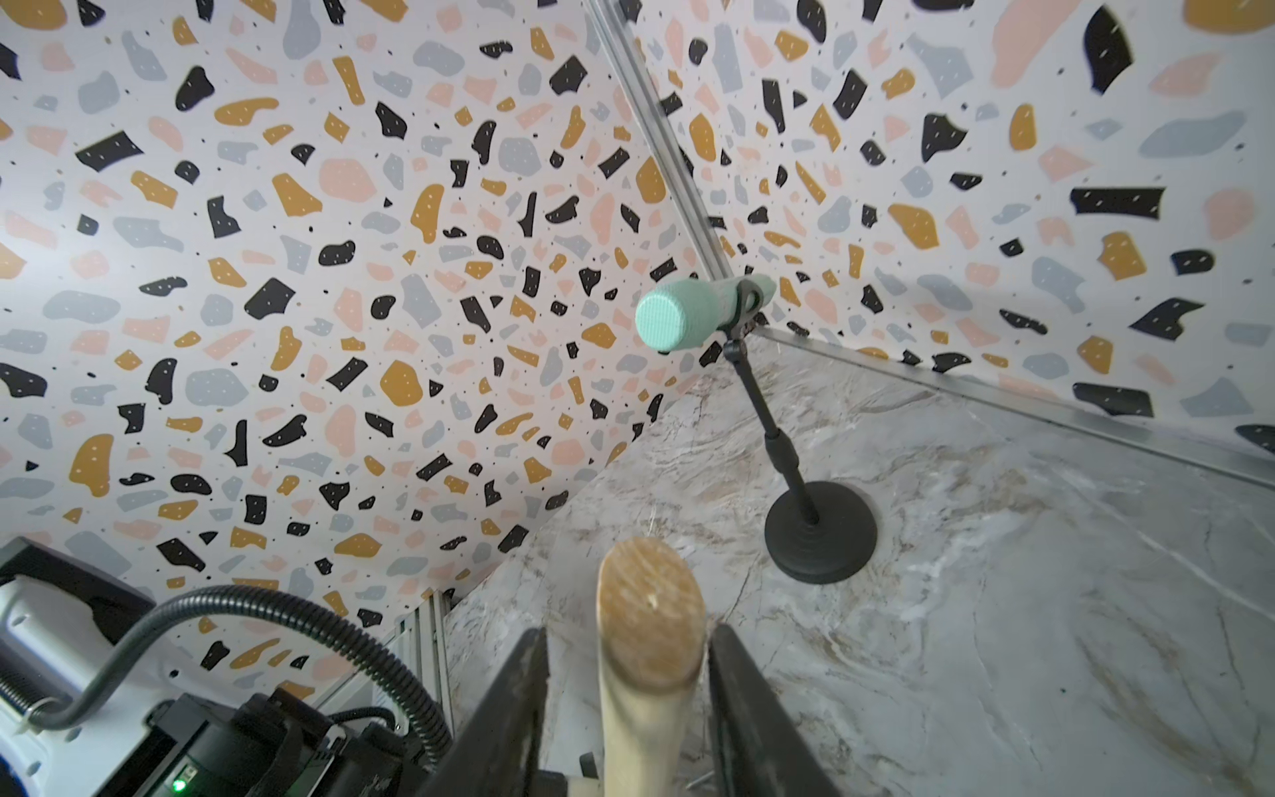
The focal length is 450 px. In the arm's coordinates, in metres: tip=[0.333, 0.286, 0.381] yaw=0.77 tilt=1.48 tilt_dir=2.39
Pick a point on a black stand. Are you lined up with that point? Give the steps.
Black stand: at (821, 524)
Where the gripper would land if it went straight down: (630, 650)
Error right in the image ≈ 0.051 m
Error up in the image ≈ 0.286 m
Image right, in the arm's axes = (cos(yaw), sin(yaw)) = (cos(0.77), sin(0.77)) = (0.718, 0.696)
Image up, in the arm's axes = (-sin(yaw), cos(yaw)) = (-0.696, 0.718)
Move = error right × image right + error up × image up = 0.051 × (0.718, 0.696) + 0.286 × (-0.696, 0.718) = (-0.162, 0.241) m
New position = tip + move = (0.333, 0.286) + (-0.162, 0.241) = (0.171, 0.527) m
Length of the move = √((-0.162)² + 0.241²) = 0.290 m
Lined up (within 0.02 m)? 0.290 ≥ 0.02, so no
